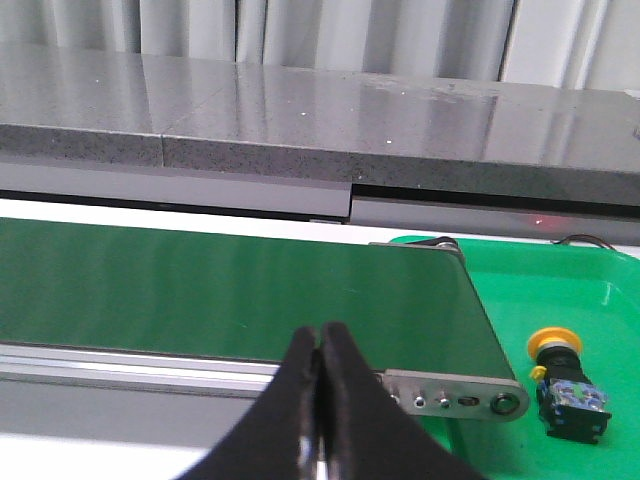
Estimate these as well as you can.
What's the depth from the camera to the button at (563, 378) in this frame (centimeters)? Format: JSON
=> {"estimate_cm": 33.1}
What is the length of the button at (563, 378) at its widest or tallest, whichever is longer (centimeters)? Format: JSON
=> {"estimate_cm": 8.3}
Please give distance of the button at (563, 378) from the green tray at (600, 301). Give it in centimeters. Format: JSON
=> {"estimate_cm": 18.4}
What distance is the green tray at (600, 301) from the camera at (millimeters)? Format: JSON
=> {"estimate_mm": 478}
